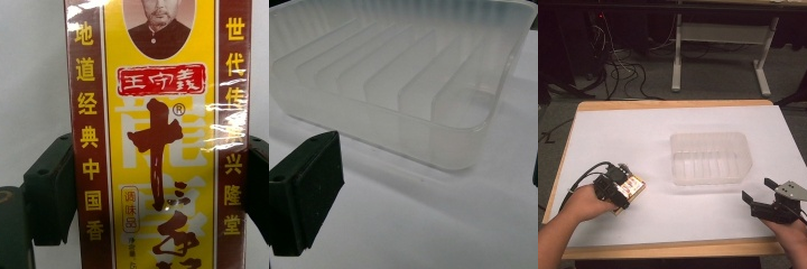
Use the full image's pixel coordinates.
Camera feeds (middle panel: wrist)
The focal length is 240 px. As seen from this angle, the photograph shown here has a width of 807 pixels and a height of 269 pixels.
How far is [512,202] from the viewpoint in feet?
0.548

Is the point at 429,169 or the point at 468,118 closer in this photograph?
the point at 429,169

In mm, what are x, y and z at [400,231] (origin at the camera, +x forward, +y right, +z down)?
(160, -2, 64)

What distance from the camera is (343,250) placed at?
0.507 feet

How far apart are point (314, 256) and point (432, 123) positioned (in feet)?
0.363

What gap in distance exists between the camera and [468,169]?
19.1cm

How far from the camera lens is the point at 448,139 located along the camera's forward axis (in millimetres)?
158

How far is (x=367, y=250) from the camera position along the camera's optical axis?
154 millimetres

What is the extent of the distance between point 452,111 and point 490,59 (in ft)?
0.284

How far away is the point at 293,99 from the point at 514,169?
0.665ft

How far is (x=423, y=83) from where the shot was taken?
19.0cm

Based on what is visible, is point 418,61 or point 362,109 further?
point 418,61

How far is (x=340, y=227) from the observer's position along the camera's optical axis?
0.166 metres

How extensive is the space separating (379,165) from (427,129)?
63 millimetres

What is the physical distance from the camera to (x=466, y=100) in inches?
9.50

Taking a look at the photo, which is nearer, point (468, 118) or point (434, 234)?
point (434, 234)

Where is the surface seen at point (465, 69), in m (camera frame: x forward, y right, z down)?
(0.199, 0.052, -0.053)
